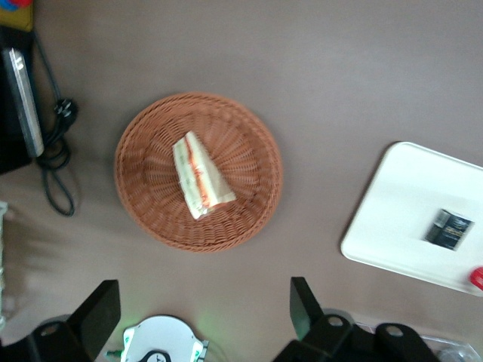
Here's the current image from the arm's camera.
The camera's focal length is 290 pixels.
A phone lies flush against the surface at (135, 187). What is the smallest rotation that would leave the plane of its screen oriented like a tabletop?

57°.

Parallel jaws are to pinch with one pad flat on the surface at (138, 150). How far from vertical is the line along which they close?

58°.

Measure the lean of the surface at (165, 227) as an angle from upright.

35°.

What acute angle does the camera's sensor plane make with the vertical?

71°.

